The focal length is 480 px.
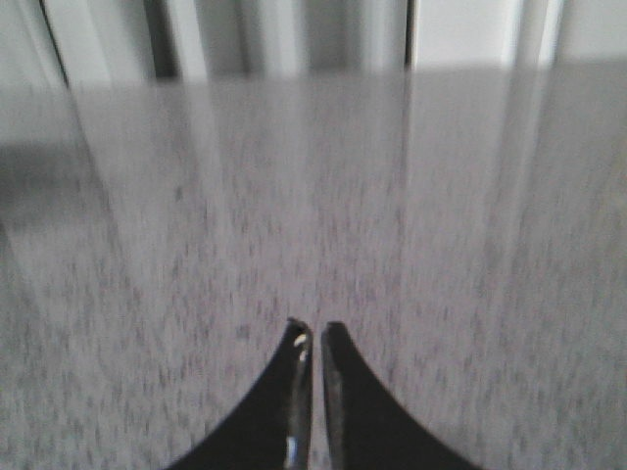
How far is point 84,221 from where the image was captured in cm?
30.3

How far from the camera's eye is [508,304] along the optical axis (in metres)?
0.218

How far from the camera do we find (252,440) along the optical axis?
6.8 cm

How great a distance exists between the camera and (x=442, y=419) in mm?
168

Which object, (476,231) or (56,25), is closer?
(476,231)

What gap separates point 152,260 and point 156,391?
0.305ft

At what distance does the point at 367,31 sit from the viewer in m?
0.623

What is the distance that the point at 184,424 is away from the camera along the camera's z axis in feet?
0.563

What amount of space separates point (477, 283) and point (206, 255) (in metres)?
0.143

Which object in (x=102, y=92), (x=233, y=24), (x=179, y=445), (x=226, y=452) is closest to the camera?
(x=226, y=452)

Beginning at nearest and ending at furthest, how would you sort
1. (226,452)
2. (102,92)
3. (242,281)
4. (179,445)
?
(226,452) → (179,445) → (242,281) → (102,92)

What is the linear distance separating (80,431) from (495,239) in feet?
0.702

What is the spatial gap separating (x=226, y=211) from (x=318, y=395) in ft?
0.732

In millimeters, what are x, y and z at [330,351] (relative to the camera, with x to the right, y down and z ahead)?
(3, 25, 95)

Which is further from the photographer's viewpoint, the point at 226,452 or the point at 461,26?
the point at 461,26

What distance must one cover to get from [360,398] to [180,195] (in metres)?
0.275

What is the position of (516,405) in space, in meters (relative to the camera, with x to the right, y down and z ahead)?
(0.071, 0.064, 0.172)

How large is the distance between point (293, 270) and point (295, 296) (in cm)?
2.1

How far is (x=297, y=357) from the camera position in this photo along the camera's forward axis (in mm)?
92

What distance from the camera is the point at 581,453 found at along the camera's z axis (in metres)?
0.155

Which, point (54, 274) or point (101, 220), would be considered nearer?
point (54, 274)

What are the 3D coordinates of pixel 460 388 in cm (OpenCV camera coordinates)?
(5.3, 6.1, 18.0)

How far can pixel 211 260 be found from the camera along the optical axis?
25.8cm
